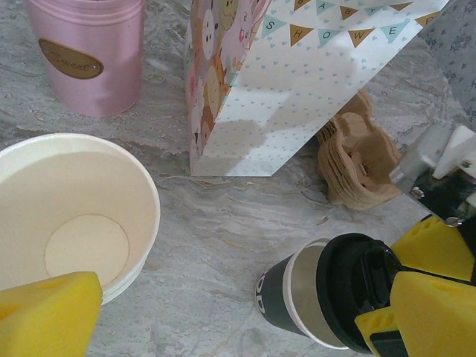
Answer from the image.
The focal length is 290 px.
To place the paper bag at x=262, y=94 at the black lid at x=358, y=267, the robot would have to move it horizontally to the right in the image.
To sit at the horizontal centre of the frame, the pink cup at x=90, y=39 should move right.
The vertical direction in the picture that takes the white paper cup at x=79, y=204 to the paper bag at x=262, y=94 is up.
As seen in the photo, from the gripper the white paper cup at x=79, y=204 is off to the left.
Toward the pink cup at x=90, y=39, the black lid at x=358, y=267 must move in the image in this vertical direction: up.
